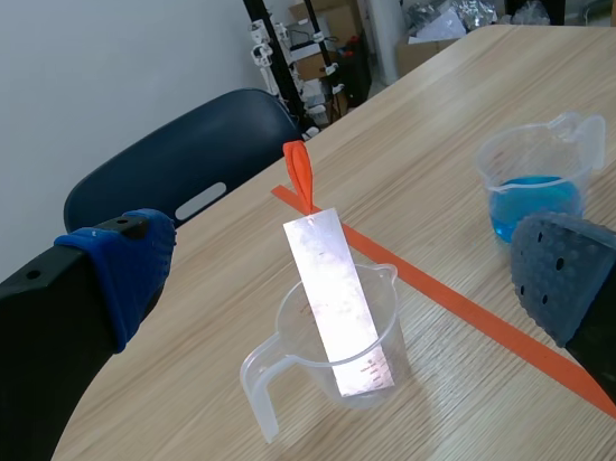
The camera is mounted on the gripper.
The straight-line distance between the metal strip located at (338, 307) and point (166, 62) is 1393mm.
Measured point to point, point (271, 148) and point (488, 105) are 374mm apart.
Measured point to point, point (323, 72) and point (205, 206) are 1652mm apart.
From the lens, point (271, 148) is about 812mm away.
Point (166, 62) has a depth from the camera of 1484mm.
